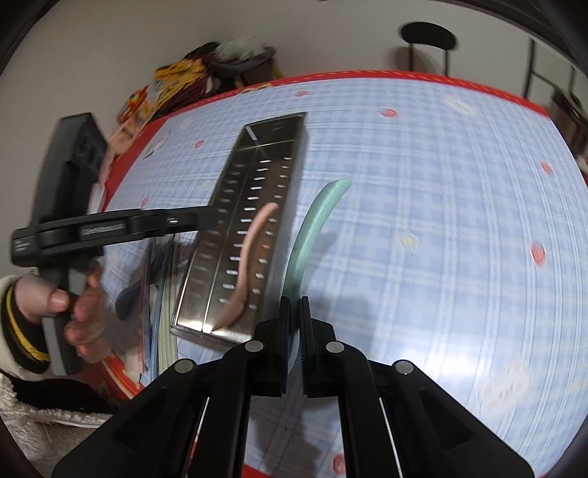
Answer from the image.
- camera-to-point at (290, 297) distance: 0.12 meters
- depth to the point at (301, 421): 0.15 meters
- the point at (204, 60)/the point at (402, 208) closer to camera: The point at (402, 208)
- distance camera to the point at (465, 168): 0.19 meters
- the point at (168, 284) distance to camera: 0.25 meters
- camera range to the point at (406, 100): 0.27 meters
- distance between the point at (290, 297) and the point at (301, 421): 0.12 meters
